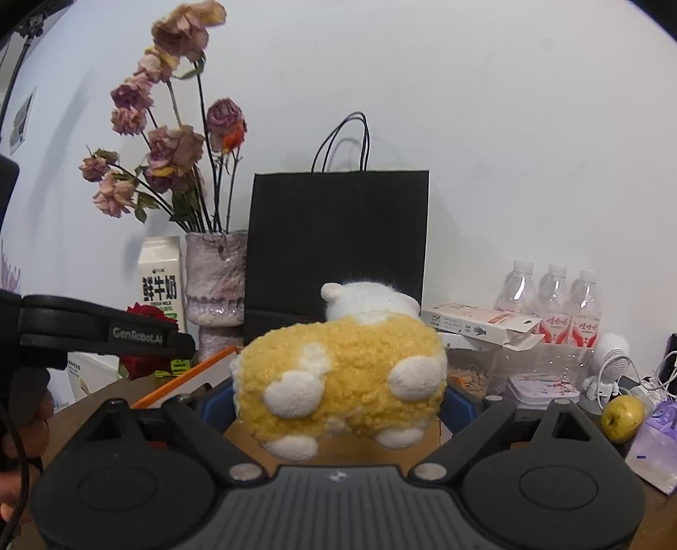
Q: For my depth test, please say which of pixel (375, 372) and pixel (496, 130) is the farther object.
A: pixel (496, 130)
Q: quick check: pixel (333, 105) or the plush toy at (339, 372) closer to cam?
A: the plush toy at (339, 372)
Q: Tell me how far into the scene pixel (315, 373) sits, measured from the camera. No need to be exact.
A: about 0.10 m
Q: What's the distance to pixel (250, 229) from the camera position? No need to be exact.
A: about 0.43 m
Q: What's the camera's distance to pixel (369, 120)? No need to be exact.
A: about 0.46 m
